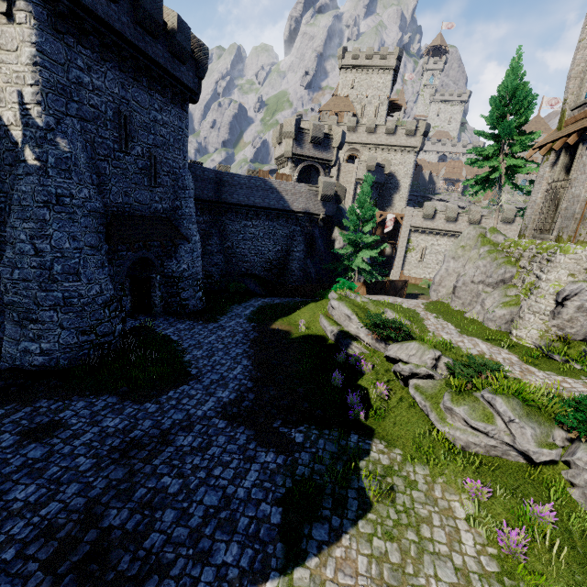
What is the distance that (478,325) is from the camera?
17172 millimetres

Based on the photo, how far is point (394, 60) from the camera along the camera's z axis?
176 ft

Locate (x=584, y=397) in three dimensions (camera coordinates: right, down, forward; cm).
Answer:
(911, 326, 918)

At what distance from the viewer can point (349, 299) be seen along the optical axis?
1944 centimetres

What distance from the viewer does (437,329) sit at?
1580 cm

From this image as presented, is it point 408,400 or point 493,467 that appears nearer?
point 493,467

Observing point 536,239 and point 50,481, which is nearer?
point 50,481

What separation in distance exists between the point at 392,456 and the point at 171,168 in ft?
63.5

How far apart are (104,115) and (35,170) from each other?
13.7ft

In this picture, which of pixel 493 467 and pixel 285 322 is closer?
pixel 493 467

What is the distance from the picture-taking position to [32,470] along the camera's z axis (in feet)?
26.2

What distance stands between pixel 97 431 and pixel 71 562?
4213 mm

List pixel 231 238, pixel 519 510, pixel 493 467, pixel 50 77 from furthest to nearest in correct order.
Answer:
1. pixel 231 238
2. pixel 50 77
3. pixel 493 467
4. pixel 519 510

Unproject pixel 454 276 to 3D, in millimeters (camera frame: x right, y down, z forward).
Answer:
(12691, -1338, 23141)

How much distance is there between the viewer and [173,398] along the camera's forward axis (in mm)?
11562

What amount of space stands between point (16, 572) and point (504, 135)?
3173cm

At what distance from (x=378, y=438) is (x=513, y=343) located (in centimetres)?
947

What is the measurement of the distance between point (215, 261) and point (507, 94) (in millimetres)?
26631

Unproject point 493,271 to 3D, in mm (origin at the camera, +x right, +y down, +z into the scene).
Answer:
(12653, -1361, 18531)

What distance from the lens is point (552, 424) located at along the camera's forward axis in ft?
28.8

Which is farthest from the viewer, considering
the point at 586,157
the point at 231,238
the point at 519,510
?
the point at 231,238

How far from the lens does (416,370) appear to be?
1148 centimetres

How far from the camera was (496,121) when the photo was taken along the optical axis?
73.1 feet
